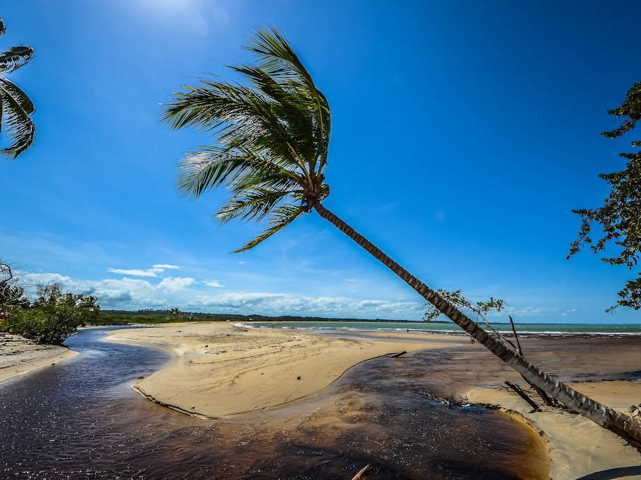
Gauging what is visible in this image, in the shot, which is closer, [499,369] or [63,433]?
[63,433]

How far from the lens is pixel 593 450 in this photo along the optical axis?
5075mm

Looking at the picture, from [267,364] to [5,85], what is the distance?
13.9 metres

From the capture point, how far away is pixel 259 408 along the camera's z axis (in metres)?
7.68

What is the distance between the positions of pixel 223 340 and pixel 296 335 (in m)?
8.35

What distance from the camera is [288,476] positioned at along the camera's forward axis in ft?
14.6

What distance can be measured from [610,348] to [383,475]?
28902mm

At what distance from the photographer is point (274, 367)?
39.6ft

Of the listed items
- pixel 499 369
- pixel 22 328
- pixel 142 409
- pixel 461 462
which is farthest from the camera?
pixel 22 328

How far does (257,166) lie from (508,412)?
874 cm

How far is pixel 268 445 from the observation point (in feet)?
17.8

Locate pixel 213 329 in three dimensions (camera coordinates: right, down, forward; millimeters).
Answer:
(-16765, 13885, 44859)

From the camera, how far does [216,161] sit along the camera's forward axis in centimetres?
656

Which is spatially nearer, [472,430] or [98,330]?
[472,430]

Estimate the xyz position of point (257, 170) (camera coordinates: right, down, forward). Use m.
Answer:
(-1.50, -1.64, 6.73)

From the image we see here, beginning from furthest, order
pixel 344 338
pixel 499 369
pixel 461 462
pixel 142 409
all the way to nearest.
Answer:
pixel 344 338
pixel 499 369
pixel 142 409
pixel 461 462

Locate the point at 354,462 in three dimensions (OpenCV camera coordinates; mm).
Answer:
(555, 3729, 4865)

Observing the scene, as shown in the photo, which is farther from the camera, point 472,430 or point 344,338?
point 344,338

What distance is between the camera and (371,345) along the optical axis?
23.3 metres

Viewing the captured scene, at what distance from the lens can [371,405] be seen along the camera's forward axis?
7995 mm

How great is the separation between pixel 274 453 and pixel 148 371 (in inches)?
414

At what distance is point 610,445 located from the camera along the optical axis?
512 cm

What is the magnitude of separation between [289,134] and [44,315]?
80.5 feet
